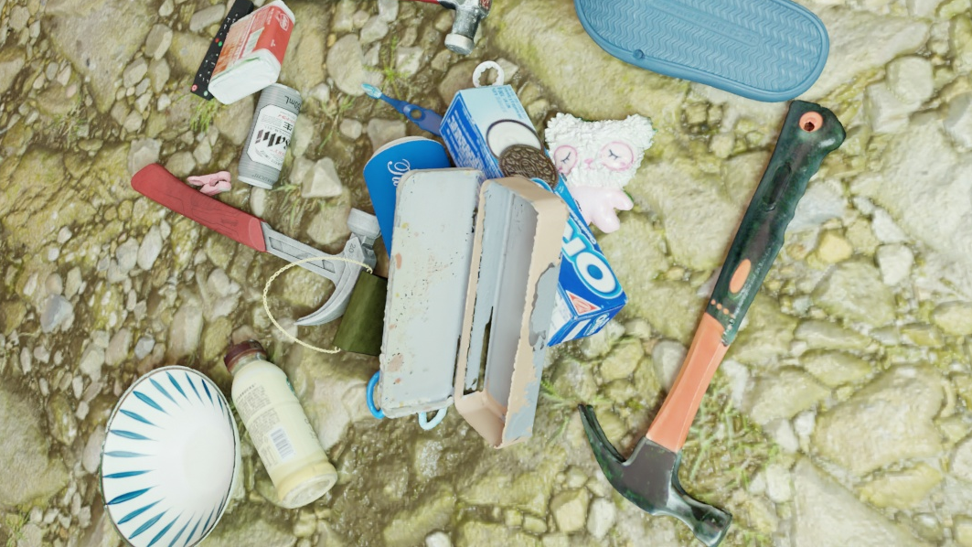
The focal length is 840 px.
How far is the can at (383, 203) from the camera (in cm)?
75.1
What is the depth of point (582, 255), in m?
0.667
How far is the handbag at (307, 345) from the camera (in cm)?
72.0
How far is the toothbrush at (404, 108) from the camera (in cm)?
82.4
